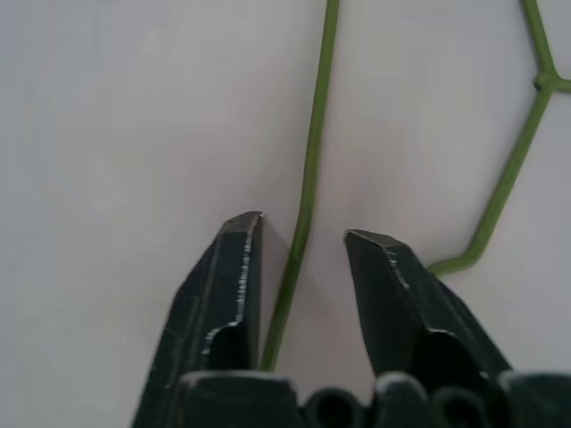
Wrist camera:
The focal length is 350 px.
Please report the distance between the lens and the surface at (x=256, y=134). In centimeters, please. Don't use digits.
Eleven centimetres.
Could you estimate how far the surface at (x=221, y=160) is from the camera (centimeters)? Don't use digits.
Eleven centimetres.
Who's closer to the camera, the surface at (x=382, y=18) or the surface at (x=426, y=290)?
The surface at (x=426, y=290).
From where this photo was taken, how far away is the surface at (x=448, y=264) (centimeters)? Don't use digits.
Eleven centimetres.
how far is it the surface at (x=382, y=18) to the surface at (x=221, y=160)
In centimeters, please. Don't use digits.
Seven centimetres.
I'd like to know the distance between the surface at (x=256, y=134) and the surface at (x=448, y=264). In centimeters, please. Don't use digits.
Seven centimetres.
depth of the surface at (x=452, y=245)
In centimeters, please. Don't use digits.
Eleven centimetres.
